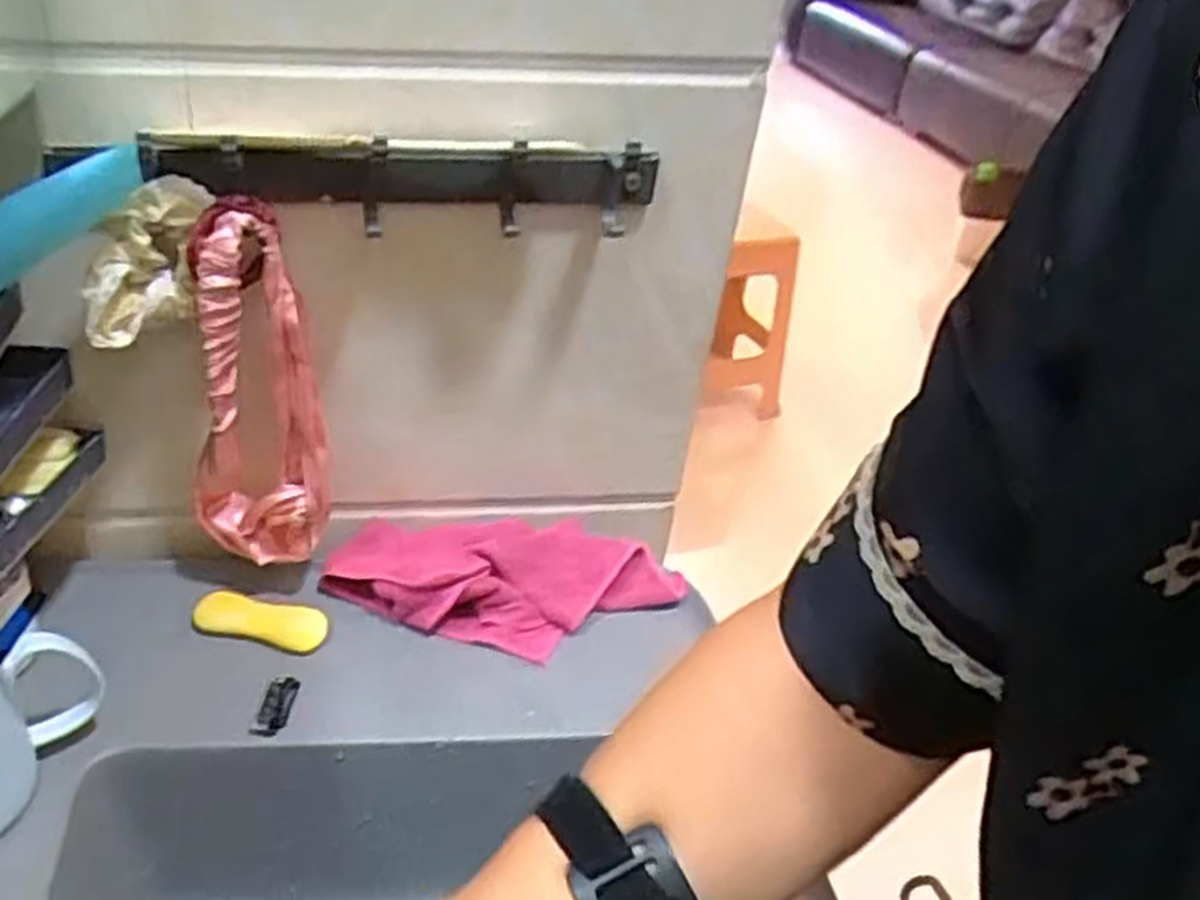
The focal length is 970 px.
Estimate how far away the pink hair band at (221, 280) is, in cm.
59.1
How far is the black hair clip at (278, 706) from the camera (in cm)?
57.4
